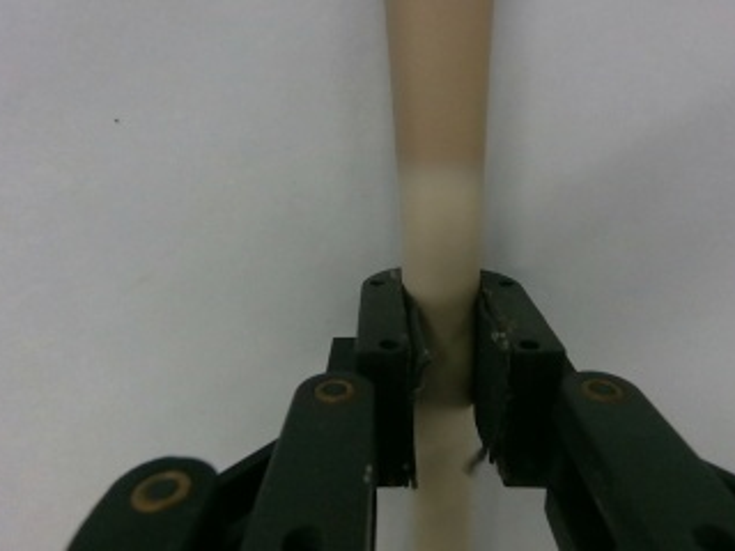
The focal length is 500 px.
Q1. Is the point at <76, 102> further away from the camera than the point at <563, 451>? Yes or no?
A1. Yes

Q2. For this image, is the point at <292, 28> less than 48 mm away from the camera? Yes or no?
A2. No

Q3. Taking depth into account, what's the distance between the point at <56, 159> and the point at <377, 200>?
A3. 63 mm

Q4. Between the point at <373, 407> and the point at <377, 200>, which is at greater depth?
A4. The point at <377, 200>

Q5. i need the depth for the point at <437, 343>
A5. 83 mm

Q6. Estimate depth: the point at <56, 159>.
A6. 100 mm

